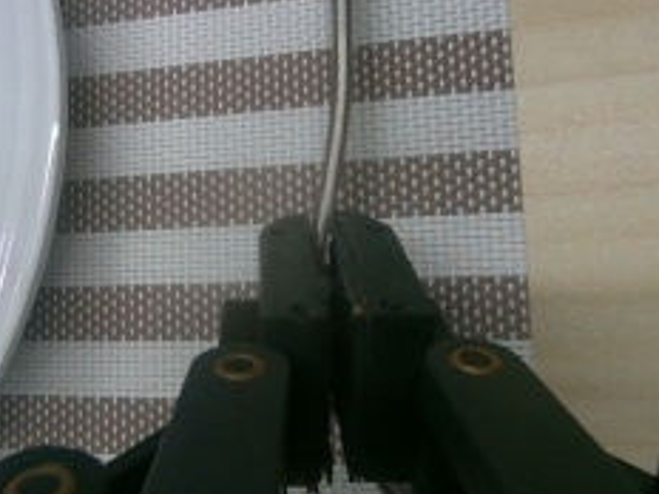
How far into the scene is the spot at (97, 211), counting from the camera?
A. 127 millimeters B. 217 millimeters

A. 127 millimeters

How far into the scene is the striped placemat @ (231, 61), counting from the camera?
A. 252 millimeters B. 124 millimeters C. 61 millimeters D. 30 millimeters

B. 124 millimeters

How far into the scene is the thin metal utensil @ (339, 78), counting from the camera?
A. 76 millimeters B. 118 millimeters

B. 118 millimeters

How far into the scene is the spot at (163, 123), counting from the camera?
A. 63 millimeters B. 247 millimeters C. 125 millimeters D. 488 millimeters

C. 125 millimeters

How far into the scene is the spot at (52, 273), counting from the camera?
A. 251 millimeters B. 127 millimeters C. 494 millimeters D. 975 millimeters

B. 127 millimeters

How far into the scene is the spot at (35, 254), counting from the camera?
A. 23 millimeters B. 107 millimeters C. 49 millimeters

B. 107 millimeters

